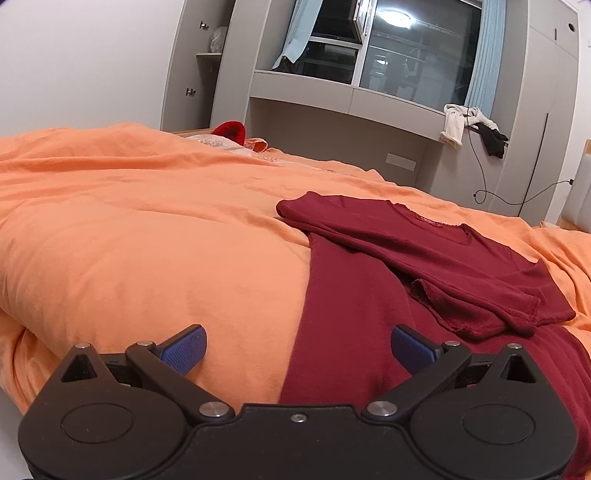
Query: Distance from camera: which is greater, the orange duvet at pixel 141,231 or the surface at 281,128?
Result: surface at 281,128
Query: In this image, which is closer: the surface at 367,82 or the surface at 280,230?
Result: surface at 280,230
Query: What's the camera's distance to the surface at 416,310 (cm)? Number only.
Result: 23.3
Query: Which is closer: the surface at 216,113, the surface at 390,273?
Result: surface at 390,273
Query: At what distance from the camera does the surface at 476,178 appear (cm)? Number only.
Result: 162.0
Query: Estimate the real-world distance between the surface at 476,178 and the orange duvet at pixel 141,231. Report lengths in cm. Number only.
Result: 198.5
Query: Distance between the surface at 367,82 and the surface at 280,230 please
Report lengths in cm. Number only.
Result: 248.8
